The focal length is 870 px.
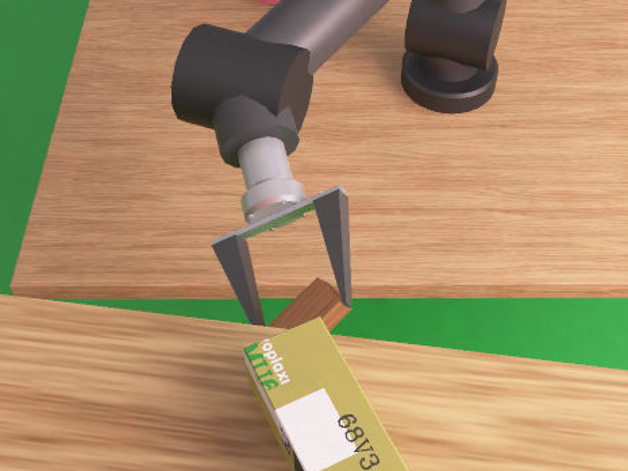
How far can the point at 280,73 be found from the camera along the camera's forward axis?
786 mm

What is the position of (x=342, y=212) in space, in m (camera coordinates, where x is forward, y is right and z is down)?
(0.750, 0.025, -0.020)

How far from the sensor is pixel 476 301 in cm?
203.1

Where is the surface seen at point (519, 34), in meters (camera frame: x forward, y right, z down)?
(1.227, 0.292, -0.287)

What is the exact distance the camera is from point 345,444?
0.417m

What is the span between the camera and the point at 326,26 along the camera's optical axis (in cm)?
83.6

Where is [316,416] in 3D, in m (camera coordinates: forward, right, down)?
(0.427, 0.001, 0.088)

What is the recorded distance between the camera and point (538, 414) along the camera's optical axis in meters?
0.463

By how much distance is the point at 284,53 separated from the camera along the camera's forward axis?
79.8cm

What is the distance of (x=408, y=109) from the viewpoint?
113.7 centimetres

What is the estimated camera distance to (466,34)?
1.041 meters

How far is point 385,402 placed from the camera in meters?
0.470
